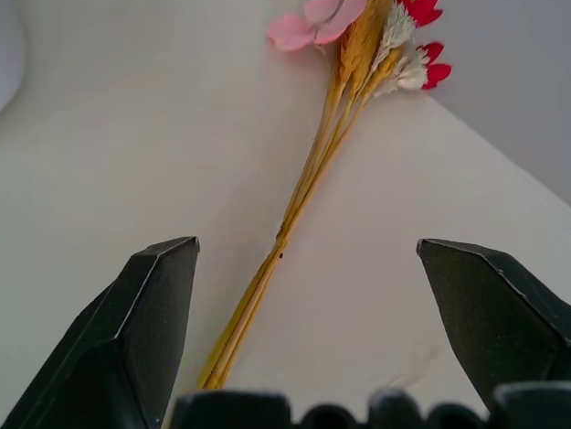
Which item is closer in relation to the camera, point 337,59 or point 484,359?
point 484,359

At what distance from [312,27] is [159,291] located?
16.3 centimetres

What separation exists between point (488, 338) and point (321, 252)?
0.102 meters

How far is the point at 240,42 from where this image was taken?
0.193 metres

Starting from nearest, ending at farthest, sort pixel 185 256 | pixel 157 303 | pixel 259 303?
1. pixel 157 303
2. pixel 185 256
3. pixel 259 303

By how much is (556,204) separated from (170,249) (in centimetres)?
24.5

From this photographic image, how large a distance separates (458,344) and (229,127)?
136 millimetres

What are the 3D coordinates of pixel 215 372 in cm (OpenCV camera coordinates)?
(-2.8, 6.3, 14.4)

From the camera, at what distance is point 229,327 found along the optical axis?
0.151 meters

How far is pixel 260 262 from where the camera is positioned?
0.535ft

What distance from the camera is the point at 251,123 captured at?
18.2 cm

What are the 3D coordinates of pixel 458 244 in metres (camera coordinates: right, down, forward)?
(0.043, 0.007, 0.090)

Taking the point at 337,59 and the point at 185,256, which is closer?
the point at 185,256

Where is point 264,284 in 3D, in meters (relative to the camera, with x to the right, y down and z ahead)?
(-0.009, 0.031, 0.160)

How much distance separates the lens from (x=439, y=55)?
23.1 cm

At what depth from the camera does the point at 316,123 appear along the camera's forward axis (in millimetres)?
194

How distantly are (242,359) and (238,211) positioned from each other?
0.210 ft

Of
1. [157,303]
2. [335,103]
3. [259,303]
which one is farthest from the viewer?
[335,103]

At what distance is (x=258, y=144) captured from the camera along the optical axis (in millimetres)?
180

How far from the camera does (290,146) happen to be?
0.185 m

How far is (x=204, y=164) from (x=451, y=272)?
118mm

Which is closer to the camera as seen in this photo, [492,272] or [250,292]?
[492,272]

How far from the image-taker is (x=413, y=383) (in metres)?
0.163
